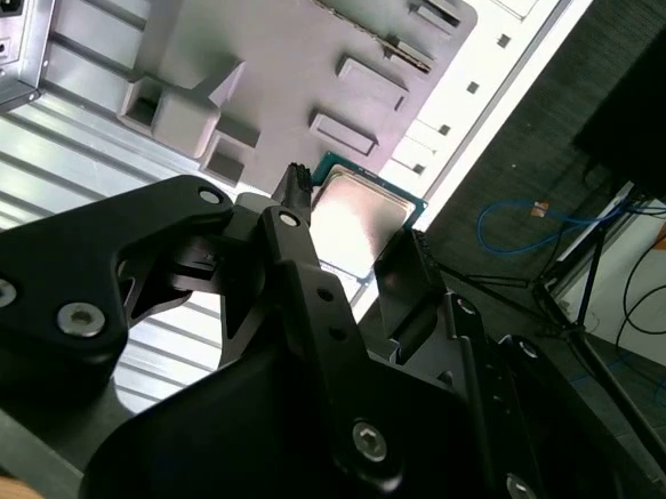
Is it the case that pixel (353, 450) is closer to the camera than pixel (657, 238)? Yes
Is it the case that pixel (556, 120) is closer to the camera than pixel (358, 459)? No
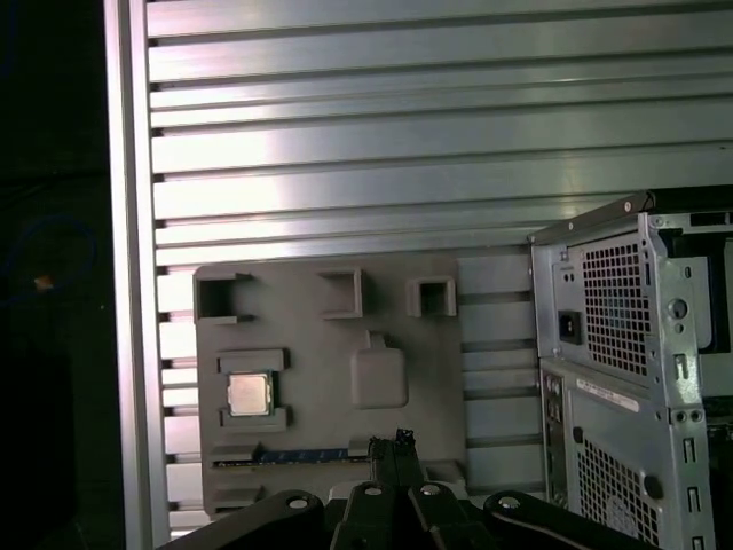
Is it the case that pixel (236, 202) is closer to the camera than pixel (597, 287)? No
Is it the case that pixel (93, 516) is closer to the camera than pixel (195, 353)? No
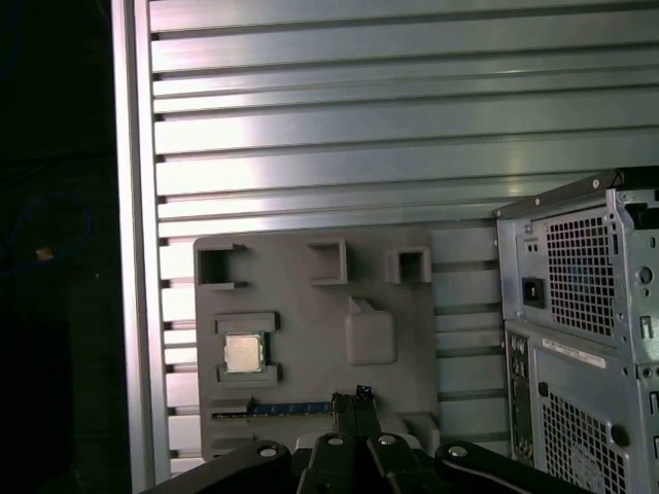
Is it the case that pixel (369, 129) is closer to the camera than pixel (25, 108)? Yes
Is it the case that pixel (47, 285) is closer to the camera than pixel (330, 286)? No
